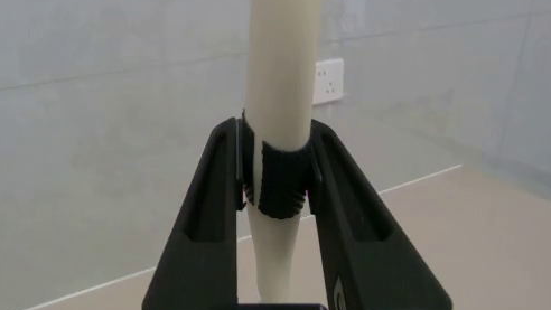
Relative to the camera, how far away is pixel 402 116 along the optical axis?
867 mm

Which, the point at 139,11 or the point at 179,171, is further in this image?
the point at 179,171

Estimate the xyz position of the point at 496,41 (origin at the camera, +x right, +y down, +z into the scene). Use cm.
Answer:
(54.4, -28.0, 94.6)

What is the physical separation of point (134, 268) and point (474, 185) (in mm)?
818

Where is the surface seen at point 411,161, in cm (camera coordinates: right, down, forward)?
(33.8, 1.8, 94.5)

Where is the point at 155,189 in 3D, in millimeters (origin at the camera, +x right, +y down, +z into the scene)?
(-211, 62, 622)

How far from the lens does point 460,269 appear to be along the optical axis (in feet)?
2.233

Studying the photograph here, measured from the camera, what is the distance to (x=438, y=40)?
838 mm

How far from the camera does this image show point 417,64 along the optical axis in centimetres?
82.9

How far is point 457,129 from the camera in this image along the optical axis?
99.6cm

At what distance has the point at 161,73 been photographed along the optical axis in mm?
560

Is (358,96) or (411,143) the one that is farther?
(411,143)

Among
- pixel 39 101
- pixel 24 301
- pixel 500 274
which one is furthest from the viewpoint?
pixel 500 274

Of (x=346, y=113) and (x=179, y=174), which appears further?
(x=346, y=113)

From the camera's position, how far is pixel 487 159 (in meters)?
1.126

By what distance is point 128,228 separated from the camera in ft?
2.039

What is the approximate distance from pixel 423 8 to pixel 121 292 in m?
0.809

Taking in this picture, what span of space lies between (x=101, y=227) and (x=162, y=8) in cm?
37.1

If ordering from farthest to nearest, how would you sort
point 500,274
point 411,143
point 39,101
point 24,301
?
point 411,143, point 500,274, point 24,301, point 39,101

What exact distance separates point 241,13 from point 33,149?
37.9 centimetres

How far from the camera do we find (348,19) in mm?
696

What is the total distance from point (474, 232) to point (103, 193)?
0.722m

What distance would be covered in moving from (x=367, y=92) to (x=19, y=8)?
62.4 centimetres
